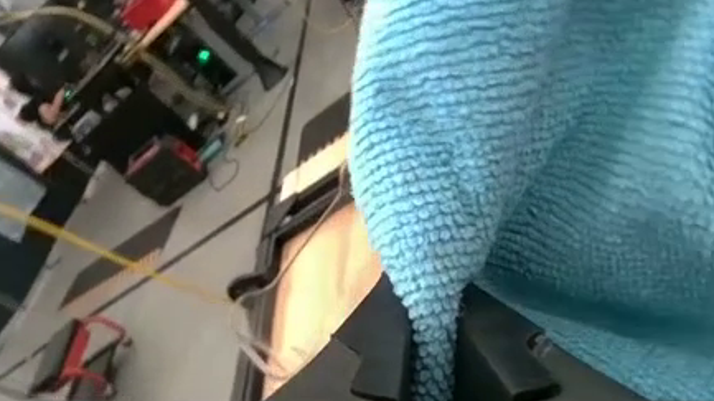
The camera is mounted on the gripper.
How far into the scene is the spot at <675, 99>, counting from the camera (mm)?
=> The spot at <675, 99> sits about 91 mm away.
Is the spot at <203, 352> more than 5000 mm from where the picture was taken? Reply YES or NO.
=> NO
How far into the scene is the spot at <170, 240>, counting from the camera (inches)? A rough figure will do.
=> I'd estimate 150 in.
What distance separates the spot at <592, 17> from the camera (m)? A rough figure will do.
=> Around 0.09 m.
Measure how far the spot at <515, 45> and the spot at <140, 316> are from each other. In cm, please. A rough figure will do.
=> They're about 358 cm apart.
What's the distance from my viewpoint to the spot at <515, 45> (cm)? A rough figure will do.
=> Around 8 cm.
